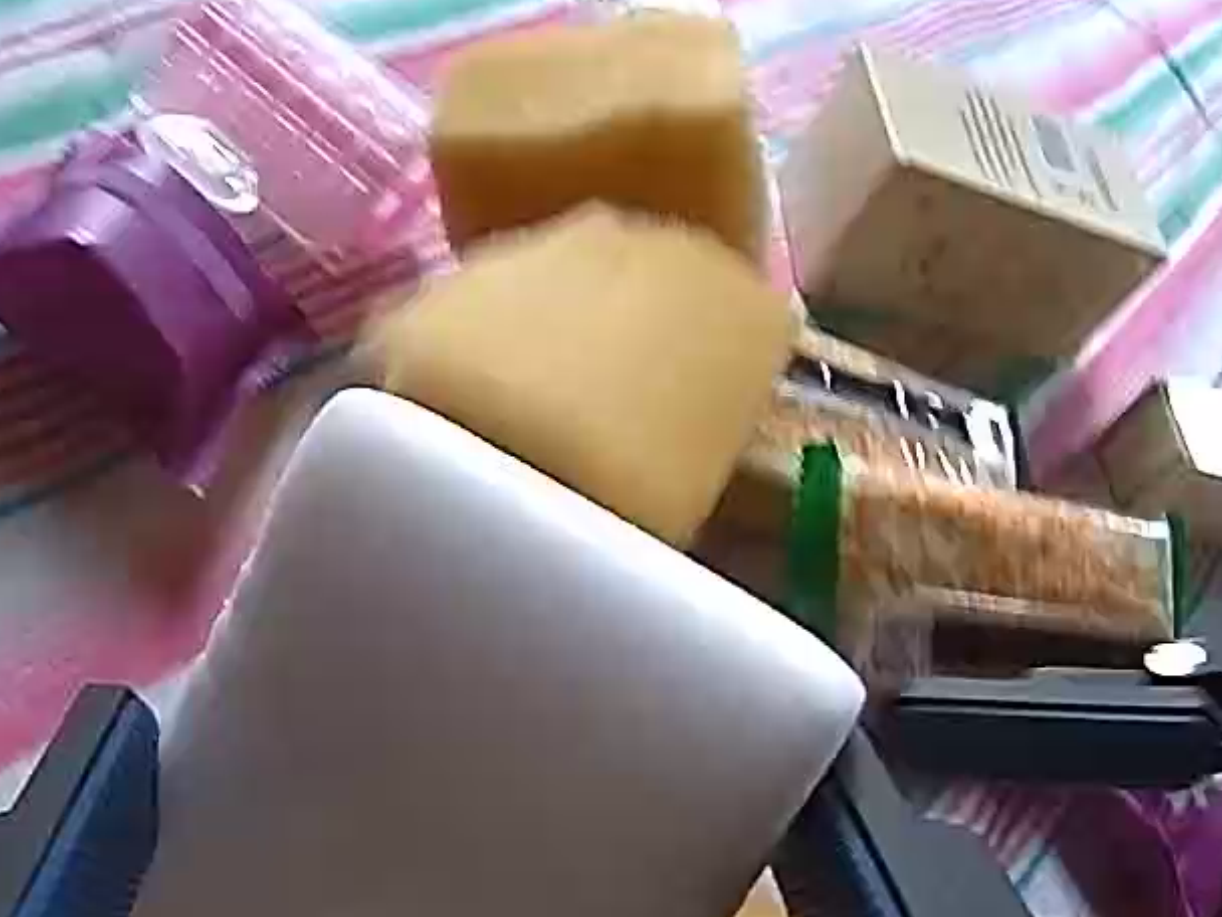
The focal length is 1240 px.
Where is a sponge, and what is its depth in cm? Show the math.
Position in the image: (634, 111)
Edge pixels: (433, 126), (756, 139)
Span in the image = sqrt((756 - 433)^2 + (139 - 126)^2) = 323 px
Actual span ≈ 6.1 cm
Distance = focal length * actual span / span in the image = 1240 * 6.1 / 323 = 23.4 cm
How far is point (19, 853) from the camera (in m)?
0.085
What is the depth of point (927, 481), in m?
0.238
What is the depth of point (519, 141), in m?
0.225
